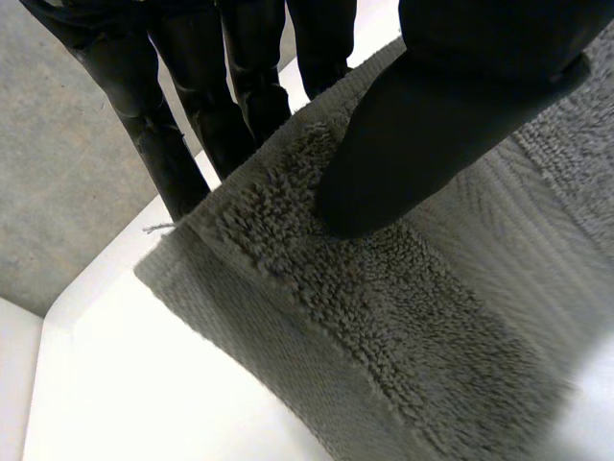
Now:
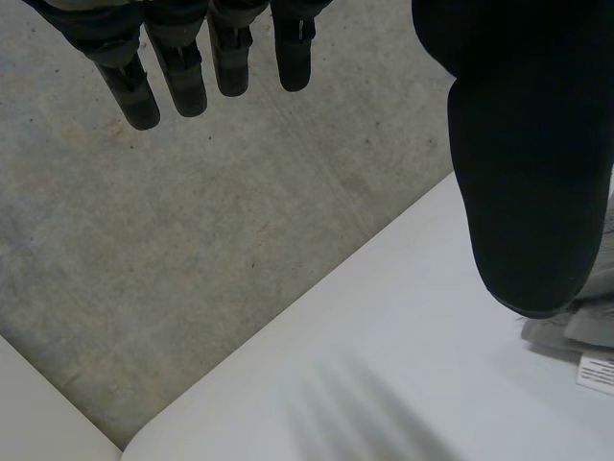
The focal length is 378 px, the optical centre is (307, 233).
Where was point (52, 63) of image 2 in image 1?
out of view
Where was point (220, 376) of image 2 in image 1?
[133, 232]
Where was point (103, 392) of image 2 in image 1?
[2, 265]
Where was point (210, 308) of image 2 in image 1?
[108, 165]
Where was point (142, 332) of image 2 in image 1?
[32, 197]
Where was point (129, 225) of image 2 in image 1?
out of view
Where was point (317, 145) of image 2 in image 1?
out of view
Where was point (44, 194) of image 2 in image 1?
out of view
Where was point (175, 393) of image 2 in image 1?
[88, 257]
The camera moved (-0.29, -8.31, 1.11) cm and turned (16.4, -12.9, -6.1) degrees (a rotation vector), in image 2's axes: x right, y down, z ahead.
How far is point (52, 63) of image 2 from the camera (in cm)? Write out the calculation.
Match in image 1: out of view, so can't triangulate
Depth by eye ≈ 55.4 cm
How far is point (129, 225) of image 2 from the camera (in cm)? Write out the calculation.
Match in image 1: out of view, so can't triangulate
Depth by eye ≈ 60.2 cm
